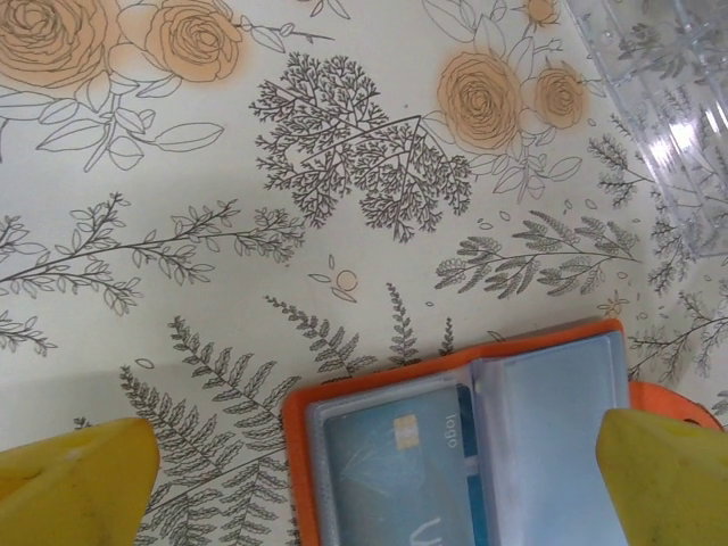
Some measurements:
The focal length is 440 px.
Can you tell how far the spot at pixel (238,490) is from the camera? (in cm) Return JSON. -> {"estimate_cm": 14.1}
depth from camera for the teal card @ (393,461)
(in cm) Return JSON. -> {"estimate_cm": 14.8}
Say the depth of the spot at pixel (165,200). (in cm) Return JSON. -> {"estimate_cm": 13.4}
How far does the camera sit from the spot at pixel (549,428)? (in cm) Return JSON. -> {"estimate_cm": 17.1}
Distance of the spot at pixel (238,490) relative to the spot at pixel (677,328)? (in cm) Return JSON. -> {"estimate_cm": 21.3}
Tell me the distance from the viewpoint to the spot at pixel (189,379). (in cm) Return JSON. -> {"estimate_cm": 13.6}
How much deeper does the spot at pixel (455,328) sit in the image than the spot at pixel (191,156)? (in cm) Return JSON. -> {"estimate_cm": 3.4}
